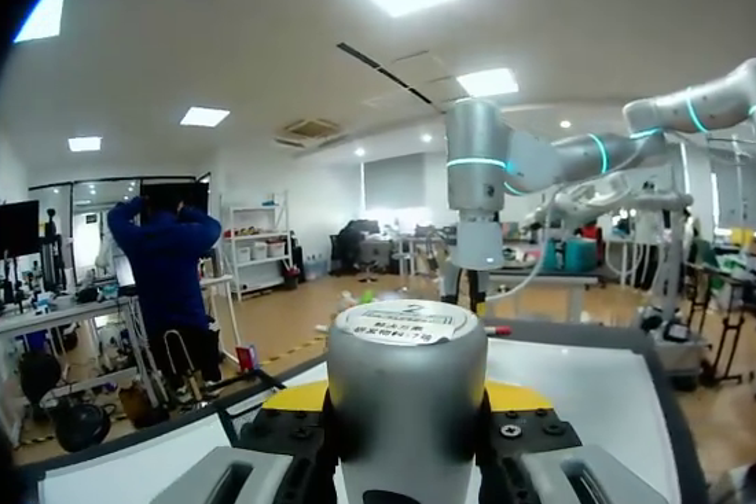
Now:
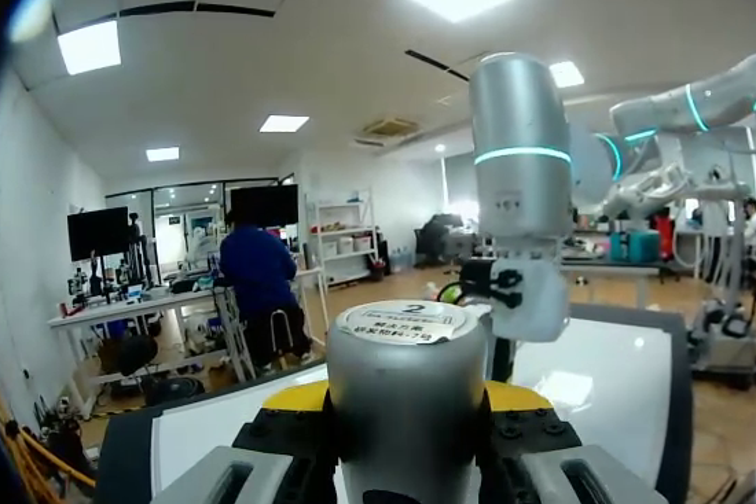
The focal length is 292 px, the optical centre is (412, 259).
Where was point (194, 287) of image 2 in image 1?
[99, 296]
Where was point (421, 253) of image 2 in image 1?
[336, 260]
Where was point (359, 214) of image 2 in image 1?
[274, 218]
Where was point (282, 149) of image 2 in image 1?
[202, 145]
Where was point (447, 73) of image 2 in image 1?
[377, 72]
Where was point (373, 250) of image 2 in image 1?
[287, 256]
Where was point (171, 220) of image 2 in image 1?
[88, 218]
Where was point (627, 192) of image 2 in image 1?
[562, 200]
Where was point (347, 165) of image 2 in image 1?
[265, 166]
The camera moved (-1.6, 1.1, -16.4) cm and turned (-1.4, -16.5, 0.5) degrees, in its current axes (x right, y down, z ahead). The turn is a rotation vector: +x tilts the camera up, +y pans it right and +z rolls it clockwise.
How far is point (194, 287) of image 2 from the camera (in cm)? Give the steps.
Match in image 1: (99, 296)
Lens distortion: too large to triangulate
Depth ≈ 157.8 cm
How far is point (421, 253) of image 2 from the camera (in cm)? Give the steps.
Match in image 1: (336, 260)
Lens distortion: small
Corrected for the turn = (336, 260) rotated by (1.4, 16.5, -0.5) degrees = (422, 253)
Parallax in x = 422 − 421 = 1 px, too small to triangulate
Depth ≈ 608.5 cm
